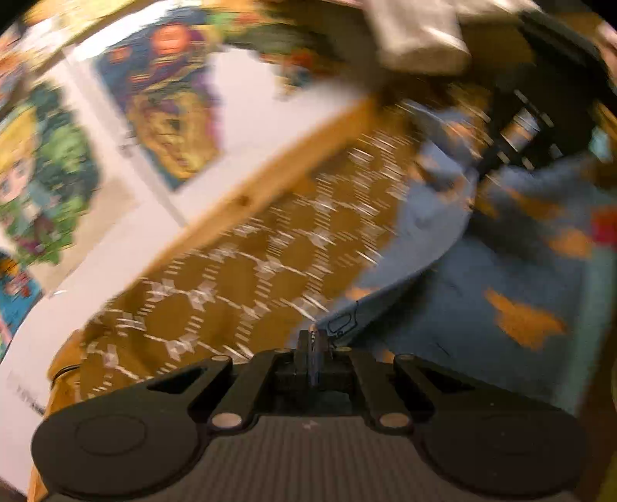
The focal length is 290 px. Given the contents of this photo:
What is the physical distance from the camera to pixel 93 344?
262 mm

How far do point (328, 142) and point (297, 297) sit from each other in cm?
34.9

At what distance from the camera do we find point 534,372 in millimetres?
183

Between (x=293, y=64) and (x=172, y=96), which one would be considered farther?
(x=293, y=64)

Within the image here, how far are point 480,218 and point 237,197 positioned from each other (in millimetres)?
372

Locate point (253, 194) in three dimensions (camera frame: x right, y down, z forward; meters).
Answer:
(-0.101, -0.125, 0.474)

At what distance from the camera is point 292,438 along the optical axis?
0.053 m

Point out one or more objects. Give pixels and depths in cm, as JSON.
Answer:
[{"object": "blue pants", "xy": [501, 293], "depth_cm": 25.0}]

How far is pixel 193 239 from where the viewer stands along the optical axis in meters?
0.430

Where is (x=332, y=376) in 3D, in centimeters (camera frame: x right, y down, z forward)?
(0.7, 3.8, 9.6)

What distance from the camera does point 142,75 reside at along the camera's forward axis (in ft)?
1.201

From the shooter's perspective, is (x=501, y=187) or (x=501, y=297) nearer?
(x=501, y=297)

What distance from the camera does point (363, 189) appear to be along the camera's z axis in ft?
1.592

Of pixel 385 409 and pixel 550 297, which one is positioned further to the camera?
pixel 550 297

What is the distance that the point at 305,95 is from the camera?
546mm

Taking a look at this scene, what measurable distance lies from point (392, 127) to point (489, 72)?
0.337 meters

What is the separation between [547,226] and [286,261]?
0.351m

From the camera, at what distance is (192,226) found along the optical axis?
0.432 m
